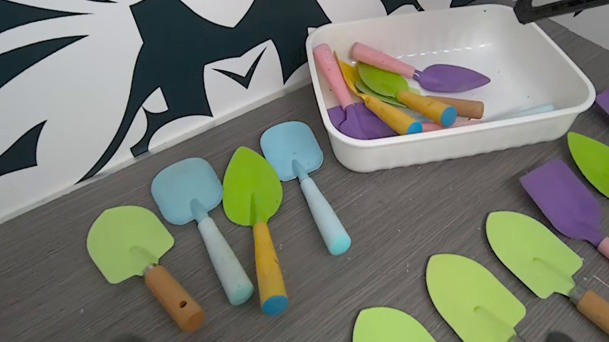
[request] Please work out how wide the white rectangular plastic storage box located at (x=477, y=38) is. [centimeters] Format: JSON
[reply] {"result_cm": 35.5}
[request] Can you tell how far the white rectangular plastic storage box located at (x=477, y=38) is from the camera? [centimeters] Format: JSON
[reply] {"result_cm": 67.7}
